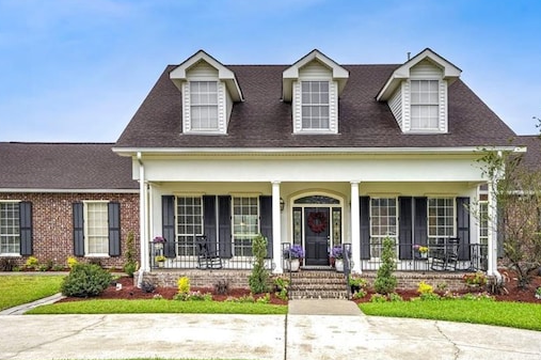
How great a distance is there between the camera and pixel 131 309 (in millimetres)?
8987

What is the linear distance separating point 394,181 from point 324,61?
171 inches

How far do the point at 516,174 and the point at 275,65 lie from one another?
10388 millimetres

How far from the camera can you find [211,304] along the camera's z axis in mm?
9265

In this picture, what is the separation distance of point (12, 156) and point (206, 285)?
12.6m

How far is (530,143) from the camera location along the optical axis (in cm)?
1699

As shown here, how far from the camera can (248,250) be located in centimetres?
1356

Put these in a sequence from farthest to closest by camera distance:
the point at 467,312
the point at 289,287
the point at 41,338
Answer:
the point at 289,287 → the point at 467,312 → the point at 41,338

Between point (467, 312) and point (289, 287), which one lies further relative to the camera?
point (289, 287)

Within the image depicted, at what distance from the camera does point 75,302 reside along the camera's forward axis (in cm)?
971

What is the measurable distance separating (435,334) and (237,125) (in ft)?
28.9

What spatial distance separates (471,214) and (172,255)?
1041cm

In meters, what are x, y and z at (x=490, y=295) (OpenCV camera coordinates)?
(6.06, 3.17, 10.32)

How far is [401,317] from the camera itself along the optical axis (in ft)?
26.8

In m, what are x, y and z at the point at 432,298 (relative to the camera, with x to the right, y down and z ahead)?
(4.26, 3.11, 9.88)

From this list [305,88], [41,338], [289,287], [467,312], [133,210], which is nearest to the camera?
[41,338]

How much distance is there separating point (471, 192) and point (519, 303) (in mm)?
4671

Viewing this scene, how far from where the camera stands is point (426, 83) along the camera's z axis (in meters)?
12.5

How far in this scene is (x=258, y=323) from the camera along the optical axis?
774 centimetres

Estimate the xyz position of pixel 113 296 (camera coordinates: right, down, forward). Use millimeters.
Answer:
(-4343, 3227, 10728)

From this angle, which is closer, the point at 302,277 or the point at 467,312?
the point at 467,312

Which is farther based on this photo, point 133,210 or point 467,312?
point 133,210

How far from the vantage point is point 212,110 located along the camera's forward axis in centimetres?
1278
